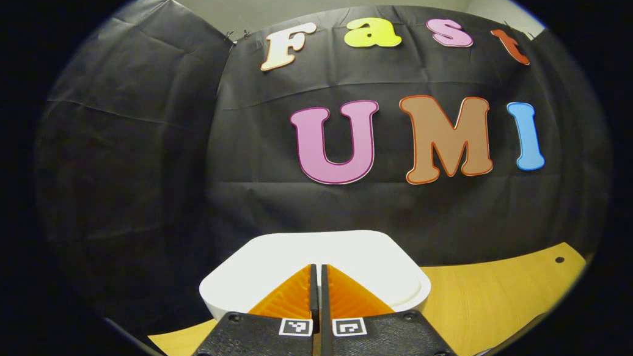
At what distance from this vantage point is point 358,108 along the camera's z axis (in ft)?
1.952

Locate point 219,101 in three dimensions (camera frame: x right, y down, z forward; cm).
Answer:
(-46.0, -40.3, 76.1)

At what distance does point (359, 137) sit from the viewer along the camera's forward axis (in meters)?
0.608

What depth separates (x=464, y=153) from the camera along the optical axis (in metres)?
0.489

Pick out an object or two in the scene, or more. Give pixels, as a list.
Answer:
- white lid (357, 253)

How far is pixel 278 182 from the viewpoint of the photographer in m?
0.719

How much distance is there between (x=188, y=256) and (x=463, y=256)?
1019 mm

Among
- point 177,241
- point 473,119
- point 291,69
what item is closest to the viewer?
point 473,119

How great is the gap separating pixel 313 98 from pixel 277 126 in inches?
7.24

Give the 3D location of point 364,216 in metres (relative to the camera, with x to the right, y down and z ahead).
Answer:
(0.161, 0.148, 0.627)

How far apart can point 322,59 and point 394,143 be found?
1.531ft

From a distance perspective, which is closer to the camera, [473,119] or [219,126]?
[473,119]

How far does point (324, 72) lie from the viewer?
2.067 feet

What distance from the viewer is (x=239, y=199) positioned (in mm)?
759

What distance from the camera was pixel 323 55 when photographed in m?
0.626

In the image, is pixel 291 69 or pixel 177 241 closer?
pixel 177 241

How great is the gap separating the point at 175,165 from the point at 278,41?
76.7 centimetres

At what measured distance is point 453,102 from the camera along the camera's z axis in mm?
476
